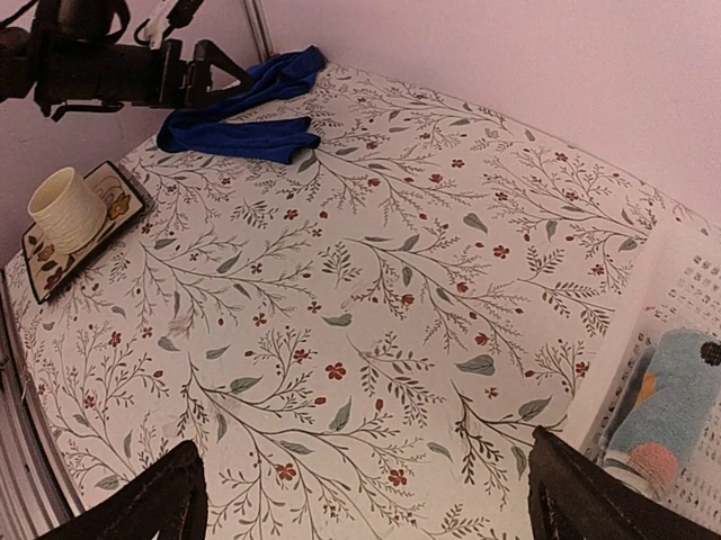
How much distance separates the camera from pixel (x=233, y=525)?
[1] 50.5cm
[2] 103.9cm
[3] 24.5cm
3
How far from the camera would you say pixel (x=91, y=221) is?
[1] 20.5cm
[2] 9.7cm
[3] 43.1cm
3
Is pixel (x=375, y=520) or is pixel (x=567, y=277) the farther one from the camera?
[1] pixel (x=375, y=520)
[2] pixel (x=567, y=277)
2
How far does the camera sit from pixel (x=559, y=521)?
[1] 7.5cm
[2] 14.1cm
1
distance from camera to pixel (x=631, y=75)?
[1] 57.5cm
[2] 33.7cm
2
how far pixel (x=375, y=520) from pixel (x=631, y=75)
[1] 35.6cm
[2] 24.1cm
[3] 52.5cm
[4] 77.4cm
3
Find the real distance, not the image one, between pixel (x=233, y=525) and pixel (x=668, y=450).
[1] 52.5cm
[2] 32.8cm
2
